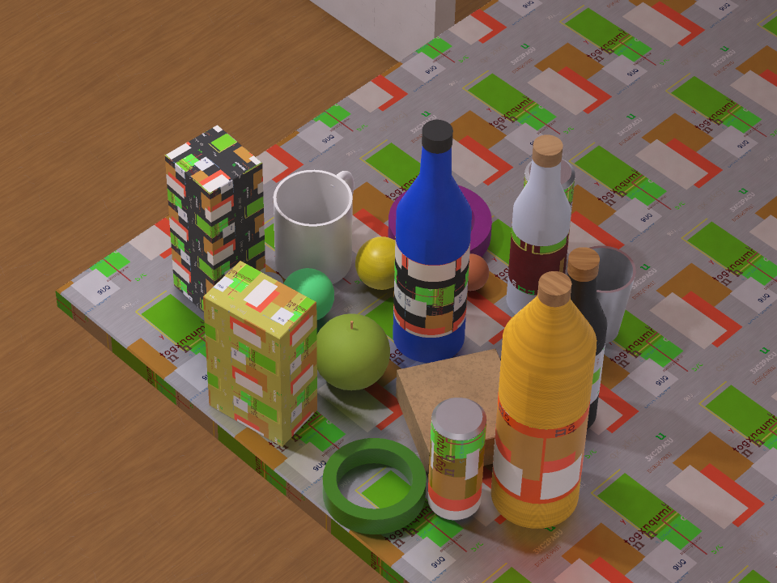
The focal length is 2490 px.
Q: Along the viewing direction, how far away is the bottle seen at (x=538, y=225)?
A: Depth: 255 centimetres.
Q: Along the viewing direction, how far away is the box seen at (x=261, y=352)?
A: Depth: 244 centimetres.
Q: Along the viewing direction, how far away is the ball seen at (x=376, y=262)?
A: Depth: 264 centimetres.
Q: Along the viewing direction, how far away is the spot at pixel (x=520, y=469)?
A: Depth: 241 centimetres.
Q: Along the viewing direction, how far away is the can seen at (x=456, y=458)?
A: Depth: 240 centimetres.
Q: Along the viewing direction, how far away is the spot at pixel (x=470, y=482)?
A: Depth: 243 centimetres.
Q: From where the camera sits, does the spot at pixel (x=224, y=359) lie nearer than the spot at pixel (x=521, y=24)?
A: Yes.
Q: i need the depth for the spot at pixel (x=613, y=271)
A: 262 centimetres or so.
